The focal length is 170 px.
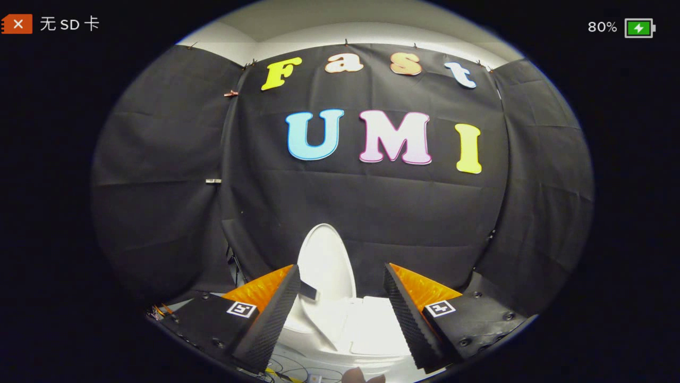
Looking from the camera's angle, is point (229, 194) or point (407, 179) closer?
point (407, 179)

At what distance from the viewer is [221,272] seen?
3.111ft

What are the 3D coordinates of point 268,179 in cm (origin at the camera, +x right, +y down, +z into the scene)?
(-47.9, -10.6, 98.9)

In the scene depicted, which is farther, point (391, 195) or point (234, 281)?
point (234, 281)

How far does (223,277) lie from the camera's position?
3.115ft

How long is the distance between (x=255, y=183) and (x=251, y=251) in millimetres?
599

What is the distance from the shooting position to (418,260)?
899 mm

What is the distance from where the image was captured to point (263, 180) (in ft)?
3.267

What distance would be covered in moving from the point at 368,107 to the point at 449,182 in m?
0.638

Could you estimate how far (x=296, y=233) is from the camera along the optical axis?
3.353ft

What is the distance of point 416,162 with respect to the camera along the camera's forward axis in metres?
0.816

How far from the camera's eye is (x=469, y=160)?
2.414 feet

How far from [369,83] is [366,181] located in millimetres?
688

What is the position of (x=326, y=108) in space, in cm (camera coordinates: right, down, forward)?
(-10.6, -56.6, 86.8)

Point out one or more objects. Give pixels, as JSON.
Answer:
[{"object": "toilet lid", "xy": [325, 261]}, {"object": "small square black-and-white marker tag", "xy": [241, 309]}, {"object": "toilet tank", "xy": [366, 330]}]

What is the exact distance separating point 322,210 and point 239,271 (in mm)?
980

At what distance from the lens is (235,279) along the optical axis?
3.568 feet
